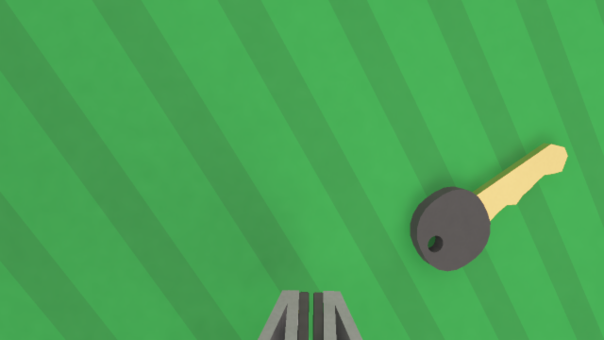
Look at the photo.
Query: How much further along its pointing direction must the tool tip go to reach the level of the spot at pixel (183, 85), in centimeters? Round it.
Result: Close to 2 cm.
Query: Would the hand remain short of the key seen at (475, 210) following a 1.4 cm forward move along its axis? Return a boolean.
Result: True
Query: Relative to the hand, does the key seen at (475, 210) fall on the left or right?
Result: Going by the photo, right.
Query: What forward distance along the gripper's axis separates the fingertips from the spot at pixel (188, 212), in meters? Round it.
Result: Close to 0.01 m.
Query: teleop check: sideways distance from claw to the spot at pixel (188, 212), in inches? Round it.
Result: It comes to 1 in to the left.
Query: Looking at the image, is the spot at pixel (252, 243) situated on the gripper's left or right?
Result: Hmm, left.
